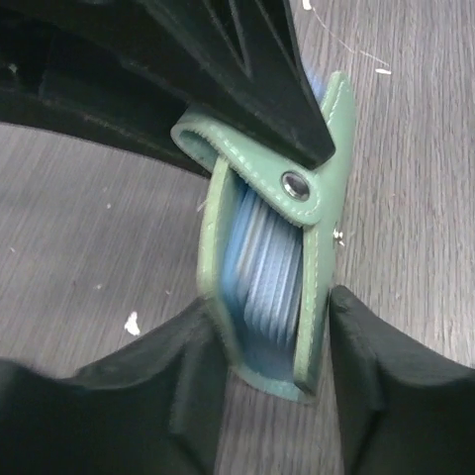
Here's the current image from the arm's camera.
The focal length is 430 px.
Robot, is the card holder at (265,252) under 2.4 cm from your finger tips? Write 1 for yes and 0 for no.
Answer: 0
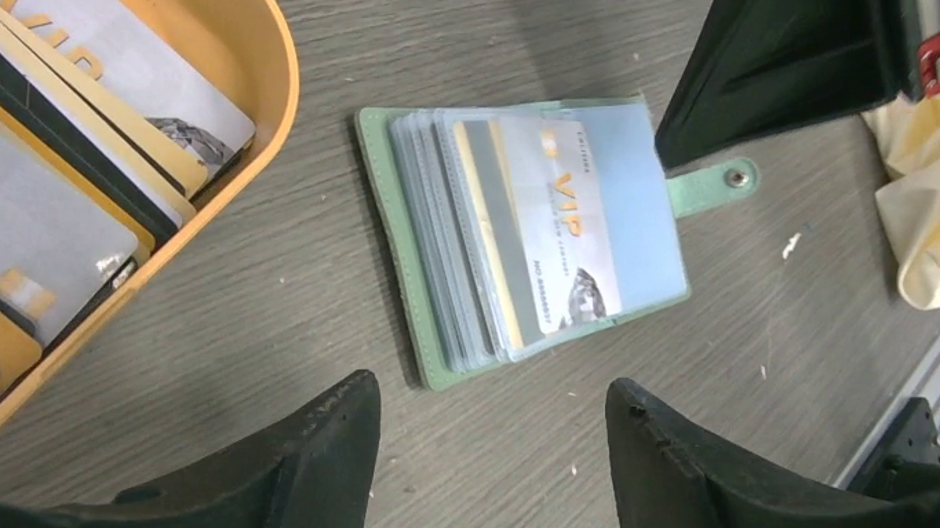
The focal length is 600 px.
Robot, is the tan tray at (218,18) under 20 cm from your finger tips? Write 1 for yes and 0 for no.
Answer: 1
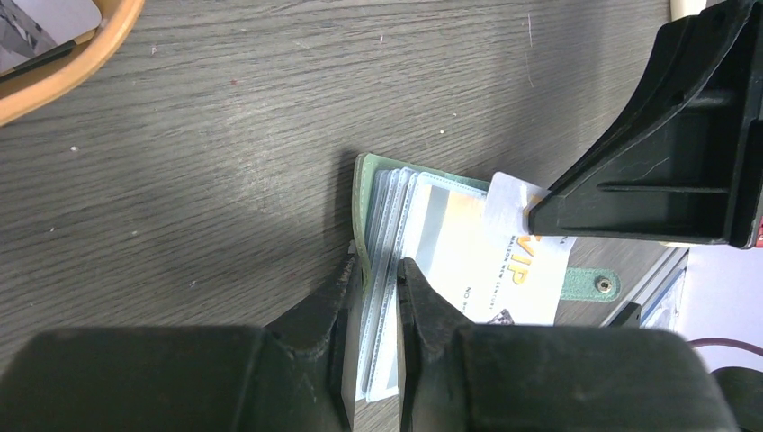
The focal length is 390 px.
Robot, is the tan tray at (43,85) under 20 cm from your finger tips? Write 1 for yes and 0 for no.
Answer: 1
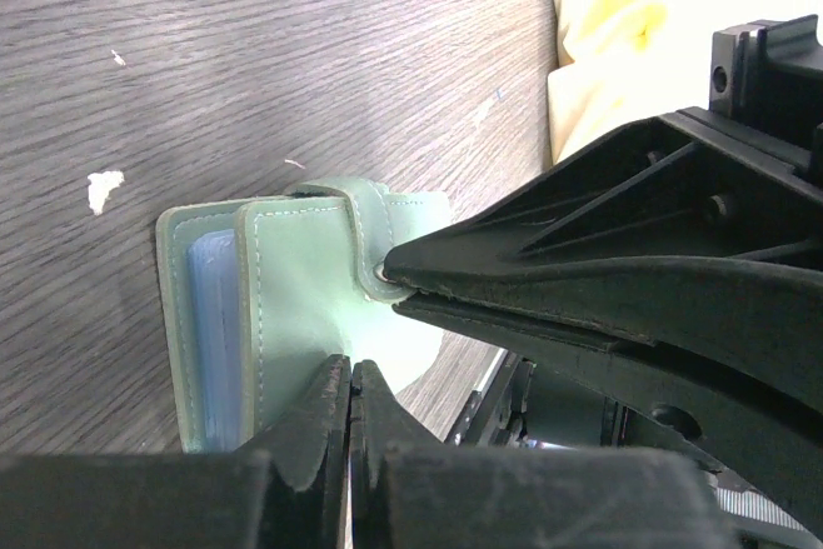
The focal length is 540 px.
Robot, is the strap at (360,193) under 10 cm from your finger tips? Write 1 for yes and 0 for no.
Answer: 1
